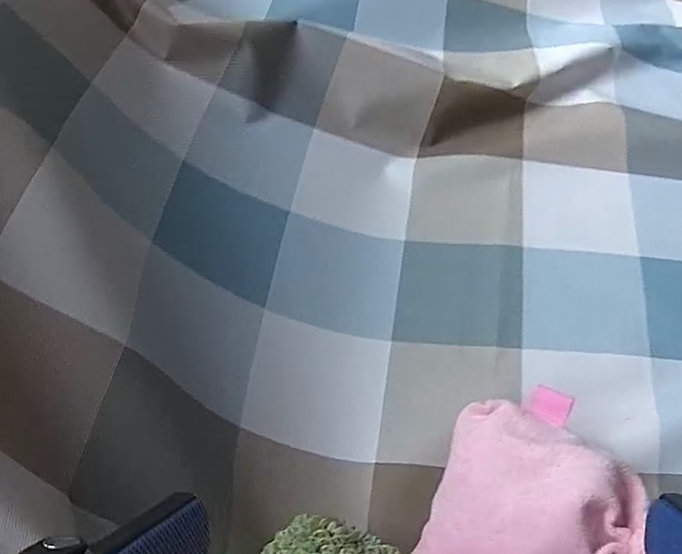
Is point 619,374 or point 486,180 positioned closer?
point 619,374

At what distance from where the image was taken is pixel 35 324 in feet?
0.785

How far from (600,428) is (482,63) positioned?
26.7cm

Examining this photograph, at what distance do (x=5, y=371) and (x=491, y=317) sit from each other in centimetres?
22.5

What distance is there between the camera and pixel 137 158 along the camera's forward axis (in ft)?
1.063

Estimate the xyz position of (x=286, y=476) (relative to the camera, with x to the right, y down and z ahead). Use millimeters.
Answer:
(-25, 86, 287)

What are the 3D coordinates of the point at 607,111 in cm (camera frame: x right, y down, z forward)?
(16.8, -11.0, 40.8)

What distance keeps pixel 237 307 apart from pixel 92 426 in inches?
4.01

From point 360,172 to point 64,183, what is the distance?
17.8 cm

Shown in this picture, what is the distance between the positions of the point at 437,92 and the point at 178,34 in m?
0.159

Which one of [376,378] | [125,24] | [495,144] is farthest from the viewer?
[495,144]

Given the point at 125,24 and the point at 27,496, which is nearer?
the point at 27,496

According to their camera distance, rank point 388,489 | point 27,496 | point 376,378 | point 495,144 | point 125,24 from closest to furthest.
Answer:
point 27,496 < point 388,489 < point 376,378 < point 125,24 < point 495,144

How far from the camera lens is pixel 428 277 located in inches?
13.93

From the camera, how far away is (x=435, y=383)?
315 mm

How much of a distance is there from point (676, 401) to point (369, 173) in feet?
0.699

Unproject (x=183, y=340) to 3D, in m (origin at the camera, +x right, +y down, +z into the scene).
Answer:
(-0.068, 0.026, 0.288)

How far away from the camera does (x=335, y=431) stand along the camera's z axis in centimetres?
30.5

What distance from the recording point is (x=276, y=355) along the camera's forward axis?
31.8cm

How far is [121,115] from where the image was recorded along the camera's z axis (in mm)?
328

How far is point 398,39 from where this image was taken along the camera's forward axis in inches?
18.19

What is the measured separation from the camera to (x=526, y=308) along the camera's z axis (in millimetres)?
333

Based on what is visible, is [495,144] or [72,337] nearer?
[72,337]
